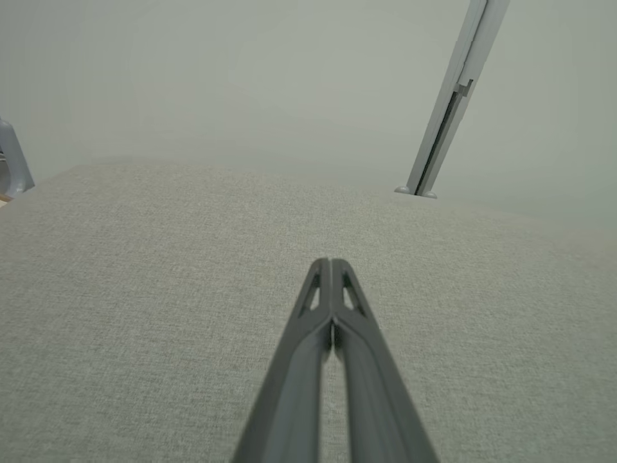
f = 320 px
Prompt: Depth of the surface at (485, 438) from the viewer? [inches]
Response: 7.0

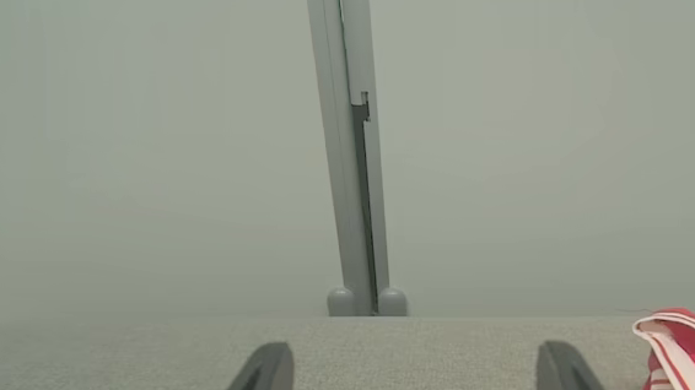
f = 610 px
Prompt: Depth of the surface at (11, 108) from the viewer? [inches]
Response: 34.4

